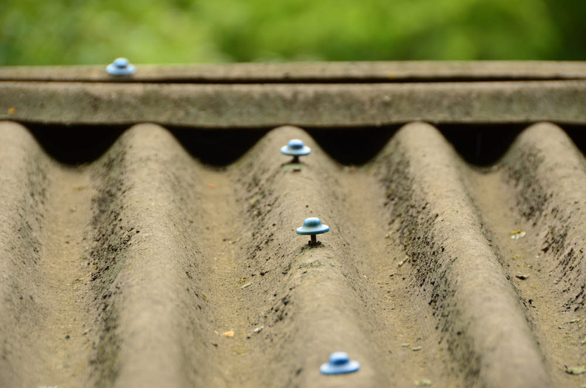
(1) distance from camera to the roofing screw @ <339, 364>? (Unit: meters)
Solution: 0.610
(2) Camera distance of pixel <443, 217>? (Unit: meters)
Solution: 0.790
(3) Camera distance of pixel <486, 285>? (Unit: meters)
Solution: 0.691
(4) What's the camera depth reading for pixel <274, 318>? (Unit: meters)
Solution: 0.712
(5) Work out how far pixel <143, 237> is from the camera's viewpoint. (Unit: meters)
Solution: 0.757
(6) What's the length of the vector from the roofing screw @ <339, 364> to pixel <274, 318>? (Unit: meters)
Solution: 0.116
